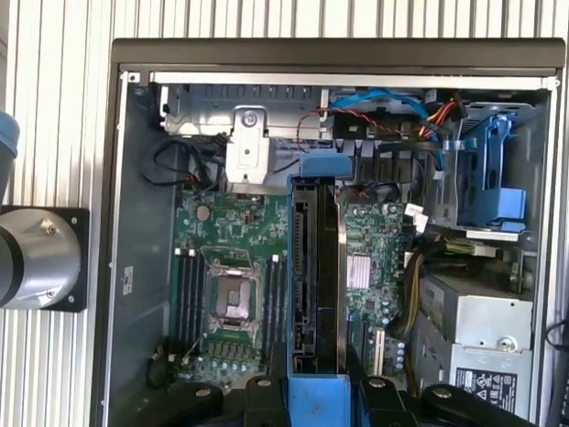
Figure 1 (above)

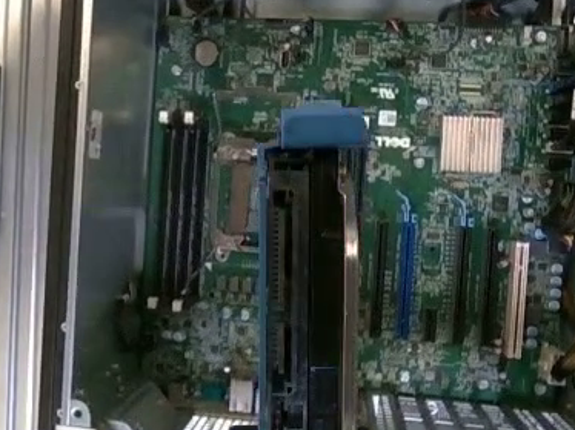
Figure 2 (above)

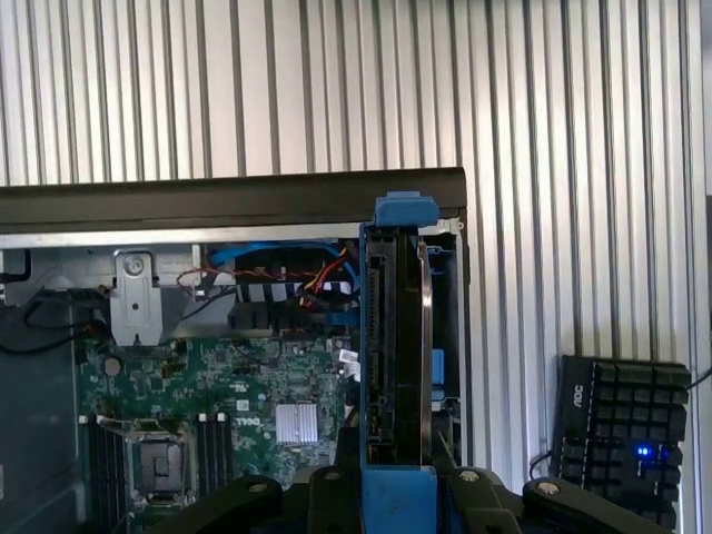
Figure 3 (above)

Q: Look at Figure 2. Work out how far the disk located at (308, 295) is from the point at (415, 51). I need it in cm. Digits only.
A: 39.9
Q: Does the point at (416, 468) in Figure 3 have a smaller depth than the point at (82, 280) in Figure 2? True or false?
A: true
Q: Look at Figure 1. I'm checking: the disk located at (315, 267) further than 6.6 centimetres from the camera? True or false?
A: true
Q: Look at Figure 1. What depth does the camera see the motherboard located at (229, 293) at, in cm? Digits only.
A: 49.7
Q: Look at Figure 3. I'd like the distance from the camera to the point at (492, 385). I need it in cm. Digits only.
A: 48.9
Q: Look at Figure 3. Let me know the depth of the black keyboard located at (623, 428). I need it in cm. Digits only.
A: 44.7
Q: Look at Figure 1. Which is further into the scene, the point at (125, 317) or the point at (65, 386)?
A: point at (65, 386)
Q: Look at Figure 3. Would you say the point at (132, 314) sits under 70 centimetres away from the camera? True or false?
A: true
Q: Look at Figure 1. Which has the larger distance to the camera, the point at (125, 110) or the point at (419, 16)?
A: point at (419, 16)
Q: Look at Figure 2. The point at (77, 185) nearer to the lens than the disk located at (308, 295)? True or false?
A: false
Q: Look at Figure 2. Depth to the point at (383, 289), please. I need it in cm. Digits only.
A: 47.6
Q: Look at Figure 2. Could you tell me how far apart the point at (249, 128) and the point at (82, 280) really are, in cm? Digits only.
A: 19.3
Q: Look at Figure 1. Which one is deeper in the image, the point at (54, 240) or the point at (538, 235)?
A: point at (54, 240)
